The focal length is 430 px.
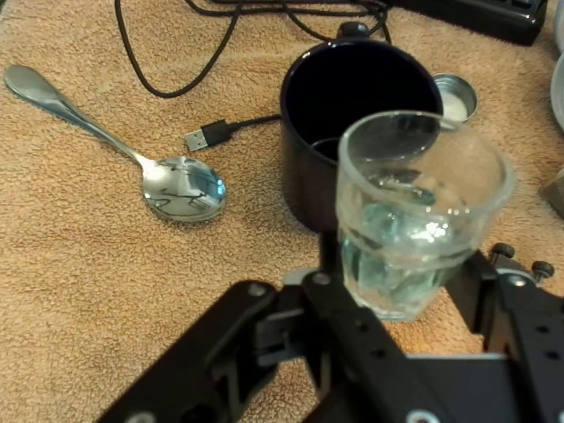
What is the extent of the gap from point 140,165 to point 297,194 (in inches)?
4.61

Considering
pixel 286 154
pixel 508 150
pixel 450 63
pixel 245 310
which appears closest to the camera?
pixel 245 310

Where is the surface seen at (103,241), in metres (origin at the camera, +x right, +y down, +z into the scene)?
(-0.112, 0.019, 0.282)

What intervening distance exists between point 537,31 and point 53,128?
37.2cm

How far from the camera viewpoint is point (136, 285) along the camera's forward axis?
27.2 cm

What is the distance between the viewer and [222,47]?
32.0cm

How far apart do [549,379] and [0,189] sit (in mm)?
318

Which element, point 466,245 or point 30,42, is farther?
point 30,42

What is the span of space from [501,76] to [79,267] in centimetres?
33.4

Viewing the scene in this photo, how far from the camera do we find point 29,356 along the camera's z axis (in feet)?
0.842

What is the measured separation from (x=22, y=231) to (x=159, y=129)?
0.108 metres

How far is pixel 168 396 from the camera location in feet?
0.273

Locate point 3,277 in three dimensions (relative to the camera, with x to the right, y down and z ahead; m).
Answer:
(-0.168, 0.040, 0.273)

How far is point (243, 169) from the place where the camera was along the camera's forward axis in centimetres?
30.1

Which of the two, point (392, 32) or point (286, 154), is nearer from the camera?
point (286, 154)

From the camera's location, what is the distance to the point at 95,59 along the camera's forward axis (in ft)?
1.100

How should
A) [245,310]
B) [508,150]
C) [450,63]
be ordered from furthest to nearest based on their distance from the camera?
[450,63] → [508,150] → [245,310]

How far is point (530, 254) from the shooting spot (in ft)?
0.913

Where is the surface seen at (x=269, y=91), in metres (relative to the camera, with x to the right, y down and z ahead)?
(-0.009, -0.090, 0.326)

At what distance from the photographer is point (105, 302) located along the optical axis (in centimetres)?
26.8

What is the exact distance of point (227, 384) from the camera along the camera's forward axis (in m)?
0.095

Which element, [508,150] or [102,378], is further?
[508,150]

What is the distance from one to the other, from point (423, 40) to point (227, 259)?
23.5cm
